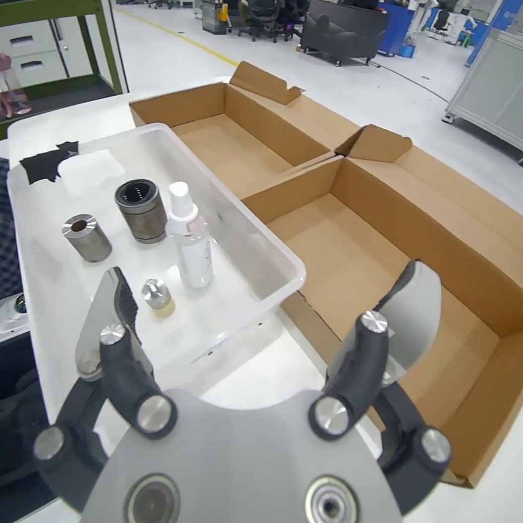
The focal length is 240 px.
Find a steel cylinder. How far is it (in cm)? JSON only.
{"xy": [86, 237], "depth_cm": 27.4}
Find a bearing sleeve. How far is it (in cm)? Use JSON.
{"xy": [139, 211], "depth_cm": 27.8}
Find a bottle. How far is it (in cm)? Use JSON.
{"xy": [191, 241], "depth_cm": 21.8}
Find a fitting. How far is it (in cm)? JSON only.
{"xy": [157, 294], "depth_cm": 24.0}
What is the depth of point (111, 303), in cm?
9.4
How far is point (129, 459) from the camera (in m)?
0.05
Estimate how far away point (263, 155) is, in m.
0.46
